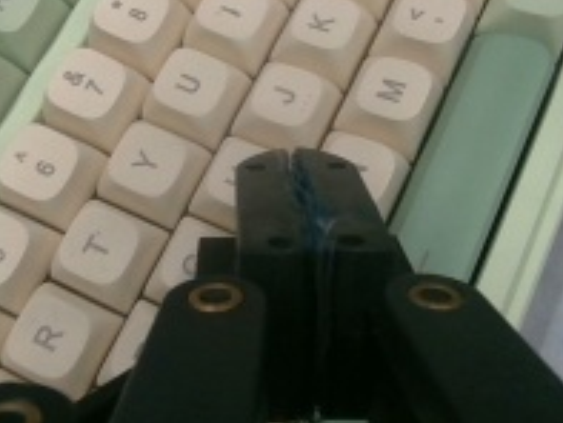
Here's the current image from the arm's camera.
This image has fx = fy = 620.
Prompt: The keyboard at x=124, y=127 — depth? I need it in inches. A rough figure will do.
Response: 5 in

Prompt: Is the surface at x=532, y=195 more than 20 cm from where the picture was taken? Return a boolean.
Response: False

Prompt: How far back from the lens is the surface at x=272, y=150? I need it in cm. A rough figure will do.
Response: 12 cm

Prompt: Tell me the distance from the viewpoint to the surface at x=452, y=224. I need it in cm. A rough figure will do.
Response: 11 cm

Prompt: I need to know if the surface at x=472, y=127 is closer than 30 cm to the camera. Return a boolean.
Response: True

